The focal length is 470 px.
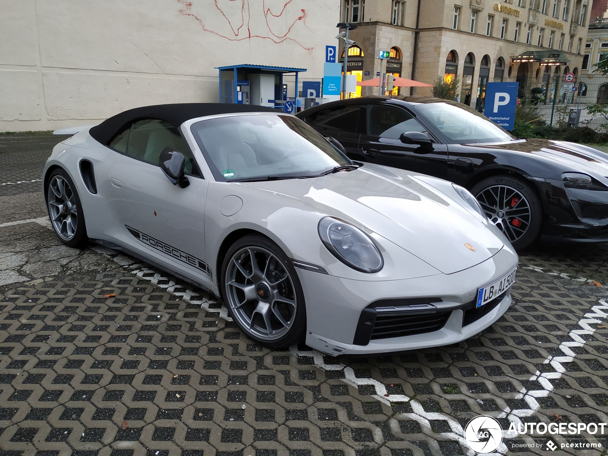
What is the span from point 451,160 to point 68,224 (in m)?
3.83

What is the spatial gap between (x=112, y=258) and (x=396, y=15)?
37988 millimetres

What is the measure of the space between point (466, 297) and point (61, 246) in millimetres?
3797

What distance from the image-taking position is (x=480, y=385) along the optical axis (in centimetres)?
255

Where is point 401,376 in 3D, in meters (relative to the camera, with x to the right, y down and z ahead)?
(0.55, 0.83, 2.63)

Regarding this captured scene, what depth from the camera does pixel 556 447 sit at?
6.95ft

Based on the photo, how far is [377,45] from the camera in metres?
35.2

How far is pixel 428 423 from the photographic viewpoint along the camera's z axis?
2254 mm

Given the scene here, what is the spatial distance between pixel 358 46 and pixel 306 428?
37.6m

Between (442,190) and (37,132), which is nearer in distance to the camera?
(442,190)

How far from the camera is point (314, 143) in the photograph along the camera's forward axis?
12.4ft

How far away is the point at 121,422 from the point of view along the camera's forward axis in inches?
87.0

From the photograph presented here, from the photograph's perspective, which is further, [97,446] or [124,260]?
[124,260]

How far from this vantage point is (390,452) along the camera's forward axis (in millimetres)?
2072

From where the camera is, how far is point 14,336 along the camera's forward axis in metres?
2.93

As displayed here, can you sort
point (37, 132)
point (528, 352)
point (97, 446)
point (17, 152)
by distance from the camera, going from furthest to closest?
point (37, 132) > point (17, 152) > point (528, 352) > point (97, 446)

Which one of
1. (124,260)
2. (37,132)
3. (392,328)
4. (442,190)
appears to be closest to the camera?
(392,328)

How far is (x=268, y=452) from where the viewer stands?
2.05 m

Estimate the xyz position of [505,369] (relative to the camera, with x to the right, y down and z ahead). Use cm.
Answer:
(116, 81, 271)

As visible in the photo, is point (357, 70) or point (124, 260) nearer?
point (124, 260)

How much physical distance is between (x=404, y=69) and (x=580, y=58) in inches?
1439

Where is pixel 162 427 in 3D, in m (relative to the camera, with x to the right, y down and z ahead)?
(-0.66, 0.93, 2.18)

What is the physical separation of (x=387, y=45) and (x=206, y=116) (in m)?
35.7
